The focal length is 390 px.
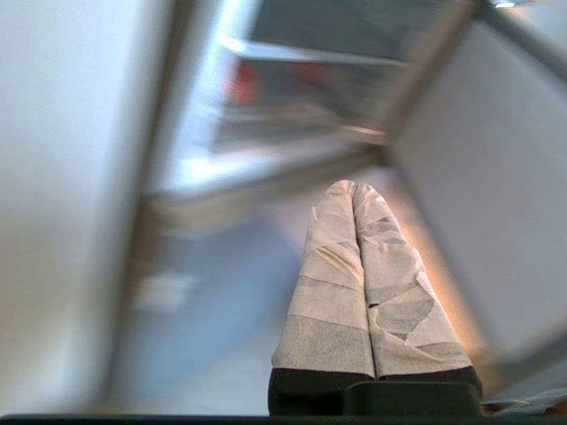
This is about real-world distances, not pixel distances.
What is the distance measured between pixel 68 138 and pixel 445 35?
65.1cm

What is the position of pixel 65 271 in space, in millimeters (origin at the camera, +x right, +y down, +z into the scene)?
(-293, 79, 554)

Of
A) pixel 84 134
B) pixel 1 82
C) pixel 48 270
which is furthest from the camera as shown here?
pixel 48 270

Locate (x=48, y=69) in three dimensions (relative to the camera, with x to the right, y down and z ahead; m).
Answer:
(-0.193, -0.118, 0.341)

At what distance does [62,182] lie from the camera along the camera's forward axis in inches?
17.42

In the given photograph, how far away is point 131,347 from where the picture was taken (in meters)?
0.668

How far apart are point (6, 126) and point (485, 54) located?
697mm

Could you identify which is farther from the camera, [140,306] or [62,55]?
[140,306]

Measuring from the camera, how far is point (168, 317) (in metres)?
0.686

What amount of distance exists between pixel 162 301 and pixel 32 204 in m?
0.255

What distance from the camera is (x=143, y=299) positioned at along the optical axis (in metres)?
0.596

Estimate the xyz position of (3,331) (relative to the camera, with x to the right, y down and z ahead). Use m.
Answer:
(-0.370, 0.159, 0.553)

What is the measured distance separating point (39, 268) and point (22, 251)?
0.048 m

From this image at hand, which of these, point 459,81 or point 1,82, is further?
point 459,81

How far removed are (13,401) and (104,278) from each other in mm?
298

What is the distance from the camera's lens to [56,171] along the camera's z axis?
426mm

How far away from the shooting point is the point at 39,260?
19.87 inches

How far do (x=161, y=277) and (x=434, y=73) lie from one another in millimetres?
625

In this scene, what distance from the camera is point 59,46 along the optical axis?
0.333 m

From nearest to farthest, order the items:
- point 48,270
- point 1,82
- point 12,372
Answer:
point 1,82, point 48,270, point 12,372

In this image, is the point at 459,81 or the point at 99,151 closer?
the point at 99,151

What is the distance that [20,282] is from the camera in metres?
0.511

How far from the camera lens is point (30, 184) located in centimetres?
41.8
